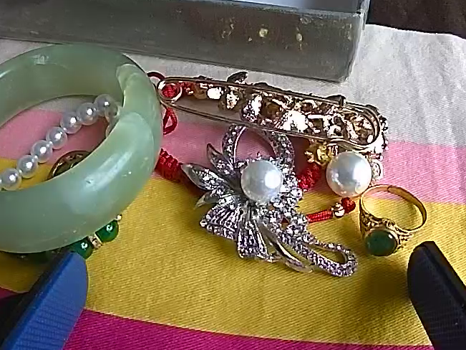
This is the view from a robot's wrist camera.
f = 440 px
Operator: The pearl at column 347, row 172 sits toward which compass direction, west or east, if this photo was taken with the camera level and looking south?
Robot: West
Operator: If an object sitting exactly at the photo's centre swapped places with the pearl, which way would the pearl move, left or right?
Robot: Left
